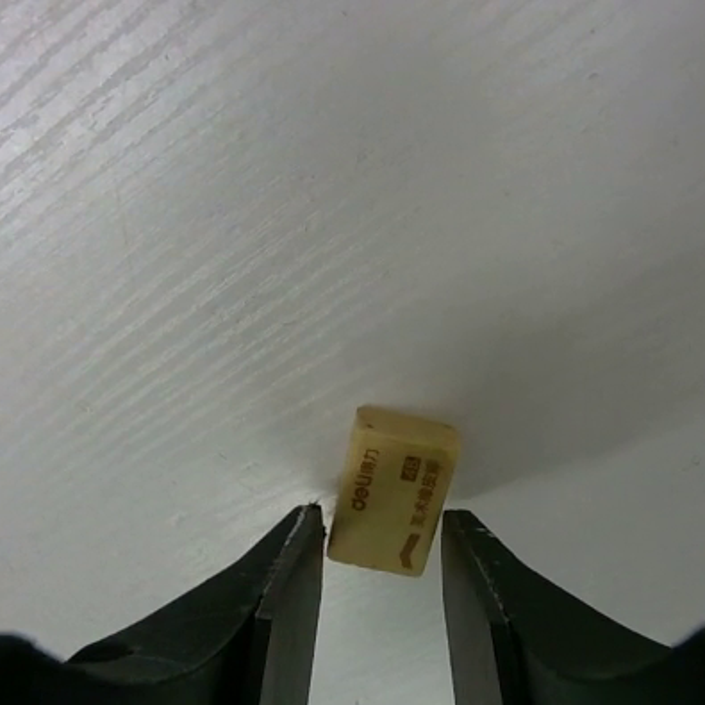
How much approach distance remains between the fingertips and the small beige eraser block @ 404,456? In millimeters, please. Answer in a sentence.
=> The along-axis distance from the fingertips to the small beige eraser block @ 404,456 works out to 5 millimeters.
